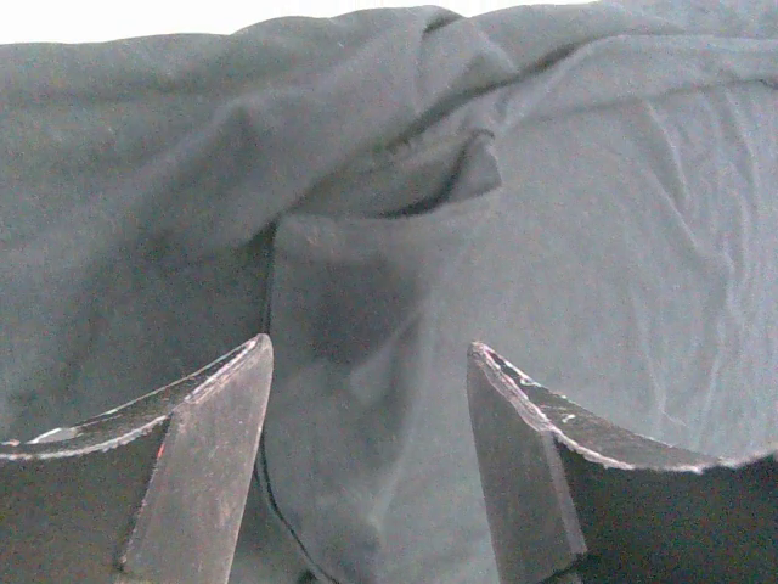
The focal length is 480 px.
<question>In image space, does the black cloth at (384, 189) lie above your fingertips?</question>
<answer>Yes.</answer>
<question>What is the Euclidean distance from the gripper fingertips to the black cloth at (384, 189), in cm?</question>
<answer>The black cloth at (384, 189) is 8.2 cm away.</answer>
